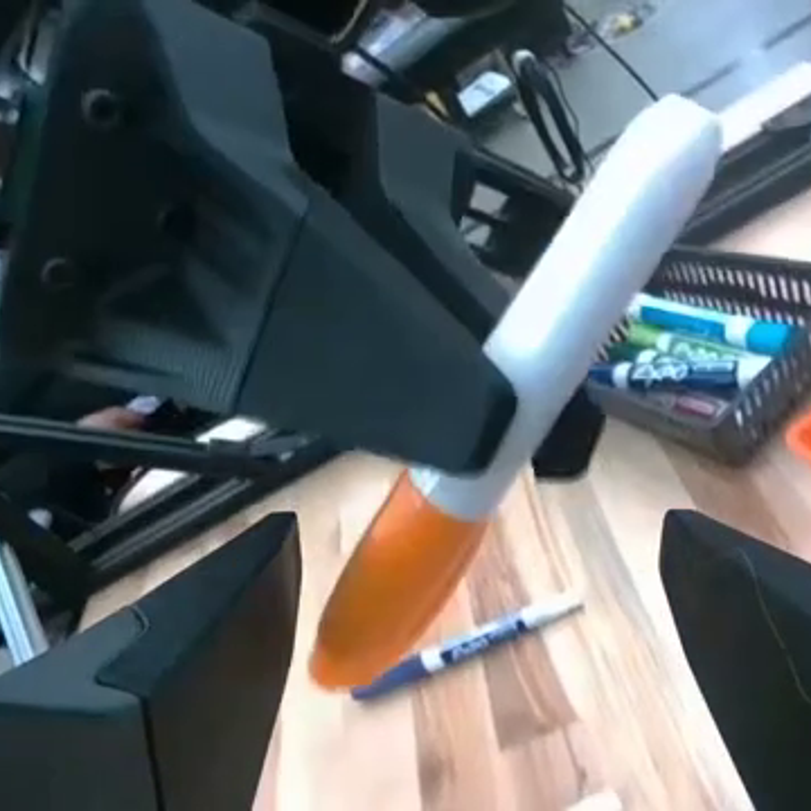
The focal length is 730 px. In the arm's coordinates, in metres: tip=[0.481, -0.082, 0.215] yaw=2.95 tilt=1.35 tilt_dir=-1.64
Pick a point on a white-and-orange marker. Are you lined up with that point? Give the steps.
White-and-orange marker: at (420, 541)
Spot straight below the gripper: (481, 531)
Error right in the image ≈ -0.002 m
Error up in the image ≈ -0.016 m
Image right, in the arm's axes = (cos(yaw), sin(yaw)) = (cos(2.95), sin(2.95)) = (-0.982, 0.190)
Image up, in the arm's axes = (-sin(yaw), cos(yaw)) = (-0.190, -0.982)
Move = error right × image right + error up × image up = -0.002 × (-0.982, 0.190) + (-0.016) × (-0.190, -0.982) = (0.005, 0.015) m
Target = tip + move = (0.481, -0.082) + (0.005, 0.015) = (0.486, -0.067) m
Distance to move = √(0.005² + 0.015²) = 0.016 m
Lined up (within 0.02 m)? 0.016 < 0.02, so yes
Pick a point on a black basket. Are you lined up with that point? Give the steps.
Black basket: at (771, 289)
Spot straight below the gripper: (481, 531)
Error right in the image ≈ 0.116 m
Error up in the image ≈ 0.280 m
Image right, in the arm's axes = (cos(yaw), sin(yaw)) = (cos(2.95), sin(2.95)) = (-0.982, 0.190)
Image up, in the arm's axes = (-sin(yaw), cos(yaw)) = (-0.190, -0.982)
Move = error right × image right + error up × image up = 0.116 × (-0.982, 0.190) + 0.280 × (-0.190, -0.982) = (-0.167, -0.253) m
Target = tip + move = (0.481, -0.082) + (-0.167, -0.253) = (0.314, -0.335) m
Distance to move = √((-0.167)² + (-0.253)²) = 0.303 m
Lined up (within 0.02 m)? 0.303 ≥ 0.02, so no
